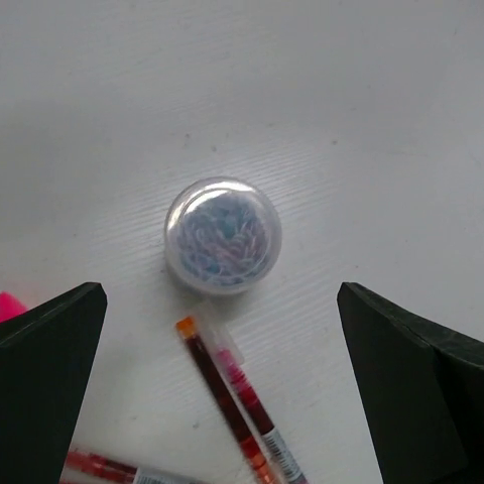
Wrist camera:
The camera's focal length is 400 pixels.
tool tip to the thin red pen near (247, 443): 12.2 cm
